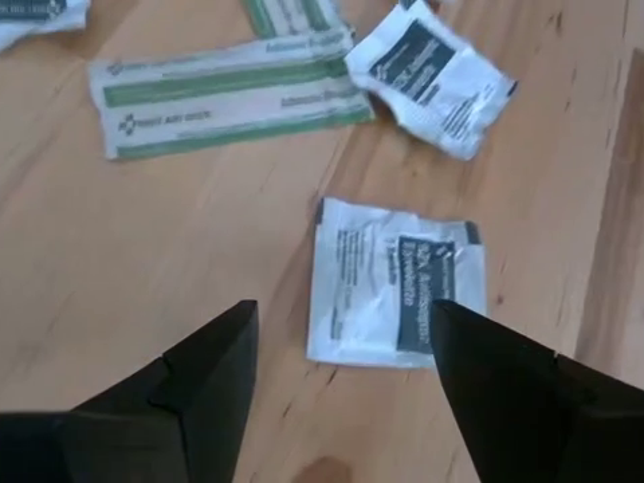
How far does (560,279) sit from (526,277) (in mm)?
13

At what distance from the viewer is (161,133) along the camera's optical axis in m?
0.130

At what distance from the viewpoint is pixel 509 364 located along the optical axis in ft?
0.236

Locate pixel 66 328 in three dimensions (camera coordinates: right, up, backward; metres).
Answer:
(-0.066, -0.022, -0.110)

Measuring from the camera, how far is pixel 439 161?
0.154 m

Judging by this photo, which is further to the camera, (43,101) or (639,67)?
(639,67)

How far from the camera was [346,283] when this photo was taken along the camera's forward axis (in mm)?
130

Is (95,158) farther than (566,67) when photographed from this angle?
No

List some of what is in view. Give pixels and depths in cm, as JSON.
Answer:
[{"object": "white packet", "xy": [396, 285], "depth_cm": 13.4}]

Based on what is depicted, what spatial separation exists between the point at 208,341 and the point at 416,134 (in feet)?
0.341

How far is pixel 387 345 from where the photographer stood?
0.419 ft

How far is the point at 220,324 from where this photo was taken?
0.088 m

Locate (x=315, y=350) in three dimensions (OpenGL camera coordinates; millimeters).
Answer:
(-2, -31, -123)

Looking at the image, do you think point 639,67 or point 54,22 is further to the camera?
point 639,67

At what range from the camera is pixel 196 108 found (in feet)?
0.445

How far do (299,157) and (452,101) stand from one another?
6.2cm

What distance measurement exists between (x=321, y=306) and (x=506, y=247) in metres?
0.070

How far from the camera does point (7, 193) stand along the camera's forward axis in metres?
0.116
